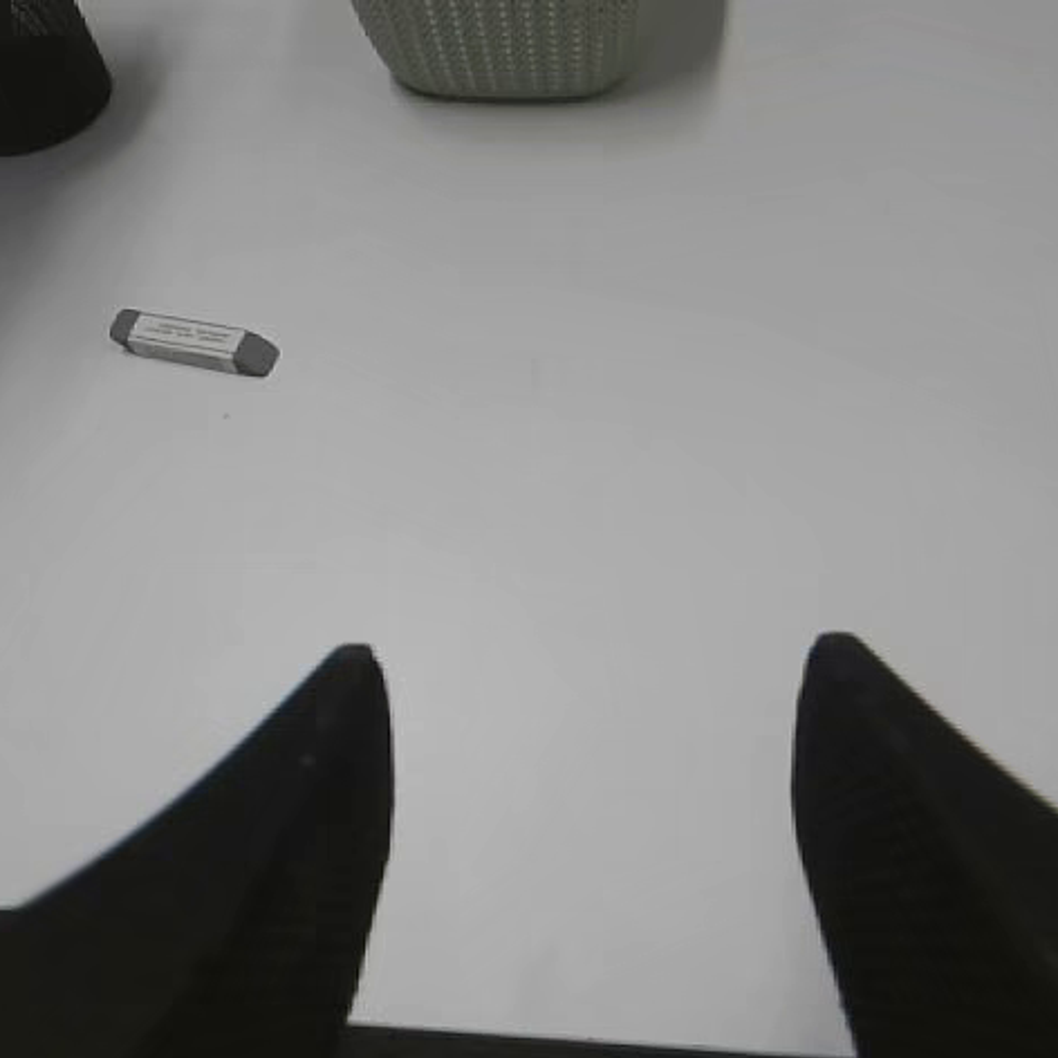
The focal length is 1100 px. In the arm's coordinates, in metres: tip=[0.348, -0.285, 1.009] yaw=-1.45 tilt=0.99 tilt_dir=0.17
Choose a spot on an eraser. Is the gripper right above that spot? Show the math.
Eraser: pixel (187, 341)
Going straight down, the gripper lands at: (650, 1016)
Gap right in the picture ≈ -0.174 m
Gap up in the picture ≈ 0.248 m
Picture right, in the arm's axes = (cos(yaw), sin(yaw)) = (cos(-1.45), sin(-1.45)) = (0.121, -0.993)
Picture up, in the arm's axes = (-sin(yaw), cos(yaw)) = (0.993, 0.121)
Move = gap right × picture right + gap up × picture up = -0.174 × (0.121, -0.993) + 0.248 × (0.993, 0.121) = (0.225, 0.203) m
Target = tip + move = (0.348, -0.285) + (0.225, 0.203) = (0.573, -0.082) m
Length of the move = √(0.225² + 0.203²) = 0.303 m
Lined up (within 0.02 m)? 0.303 ≥ 0.02, so no
